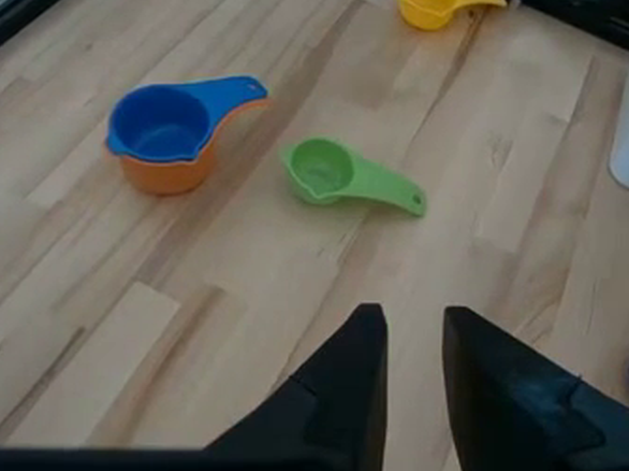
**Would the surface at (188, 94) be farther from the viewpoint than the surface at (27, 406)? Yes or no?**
Yes.

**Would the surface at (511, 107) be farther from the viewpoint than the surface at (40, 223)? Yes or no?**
Yes.

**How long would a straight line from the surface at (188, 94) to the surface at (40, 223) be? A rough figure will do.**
~6 inches.

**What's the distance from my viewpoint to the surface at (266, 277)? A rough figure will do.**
~20 inches.

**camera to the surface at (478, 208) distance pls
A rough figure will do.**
~22 inches.

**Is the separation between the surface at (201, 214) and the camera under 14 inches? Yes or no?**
No.

